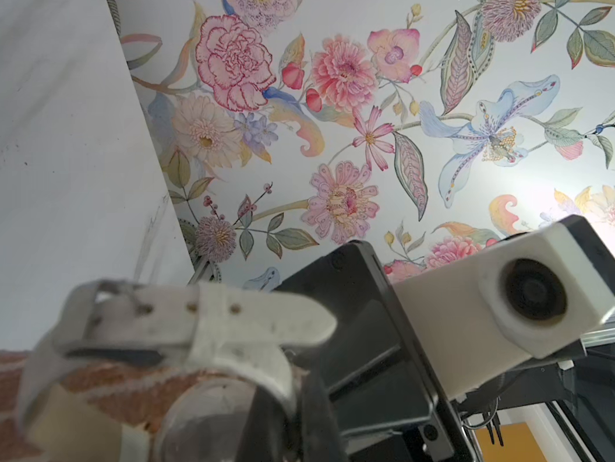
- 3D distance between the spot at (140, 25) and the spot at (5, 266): 45.2 centimeters
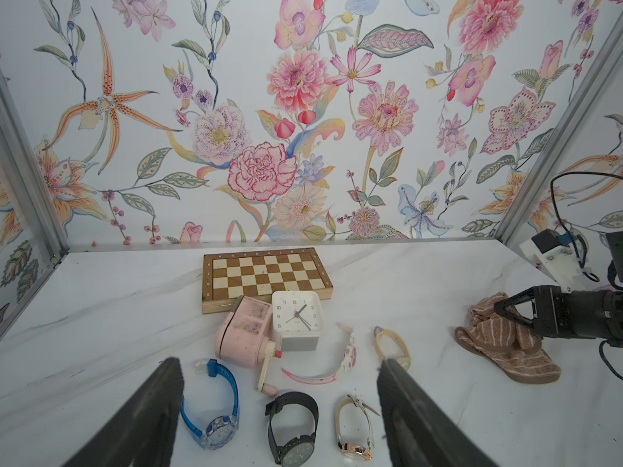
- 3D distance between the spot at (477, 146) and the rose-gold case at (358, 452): 69.8 centimeters
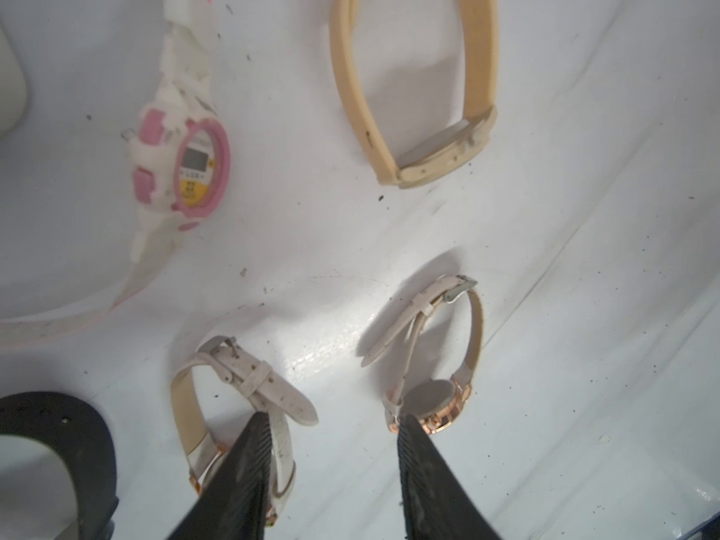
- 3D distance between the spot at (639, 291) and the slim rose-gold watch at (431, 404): 13.4 centimeters
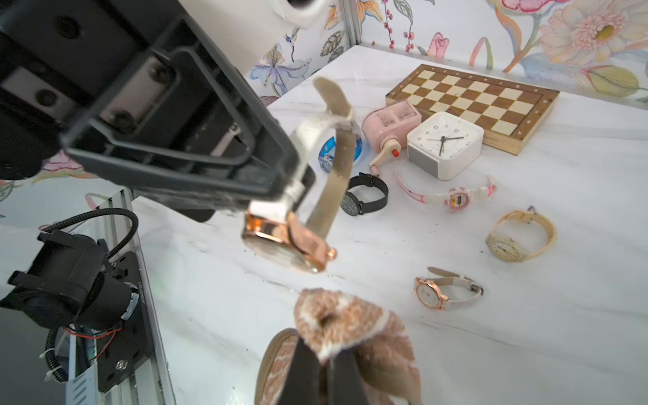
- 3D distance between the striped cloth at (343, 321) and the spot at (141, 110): 9.3 centimeters
